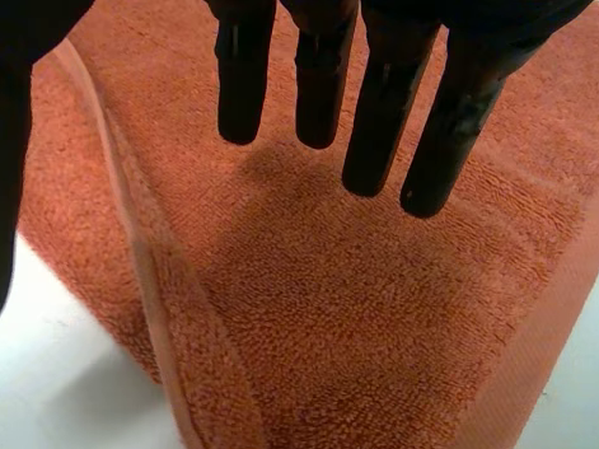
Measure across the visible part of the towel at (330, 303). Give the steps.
Actual span ≈ 18.9 cm
Edge pixels: (83, 300), (582, 307)
Span in the image = √((582 - 83)² + (307 - 300)²) = 499 px
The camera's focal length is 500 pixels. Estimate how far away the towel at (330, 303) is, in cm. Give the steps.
Distance from the camera = focal length · actual span / span in the image = 500 · 18.9 / 499 = 18.9 cm
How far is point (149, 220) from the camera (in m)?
0.199
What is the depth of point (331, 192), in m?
0.214
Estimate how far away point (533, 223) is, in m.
0.211
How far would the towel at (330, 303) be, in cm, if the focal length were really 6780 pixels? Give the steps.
Distance from the camera = focal length · actual span / span in the image = 6780 · 18.9 / 499 = 256.8 cm
